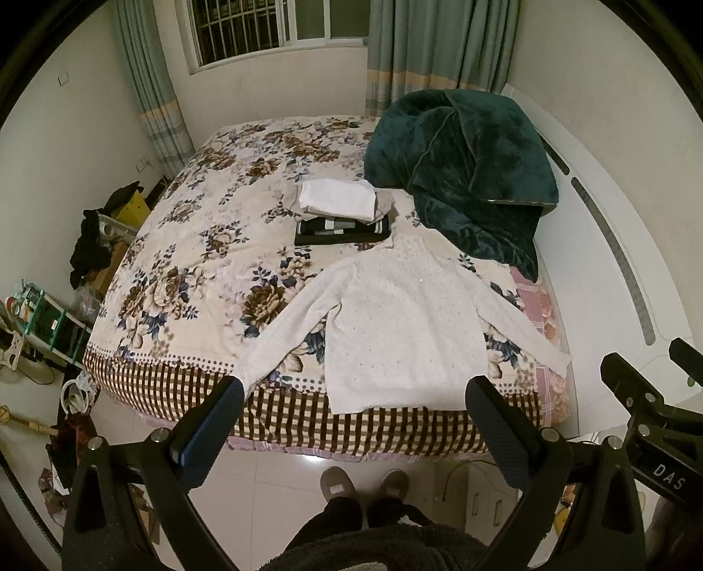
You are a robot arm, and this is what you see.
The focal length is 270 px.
Between the surface at (251, 427) and the floor near (273, 479), which is further from where the shot was taken? Reply in plain English.
Answer:
Farther: the floor near (273, 479)
What is the Euclidean distance between the bed near (185, 246) and the surface at (280, 294), in centimetres? Reply in plain English.
Answer:
That's roughly 50.2 cm.
How far is the white sweater near (404, 325) from me, looking through this camera, in centimetres? Reply in plain English.
Answer:
Estimated at 76.8 cm.
farther from camera: the surface at (391, 97) than the bed near (185, 246)?
Answer:
Yes
Which is more close to camera, the surface at (556, 377) or the big green blanket near (466, 176)? Reply in plain English.
Answer:
The surface at (556, 377) is nearer the lens.
is the camera less than 200 cm away from the surface at (511, 182)
Answer:
Yes
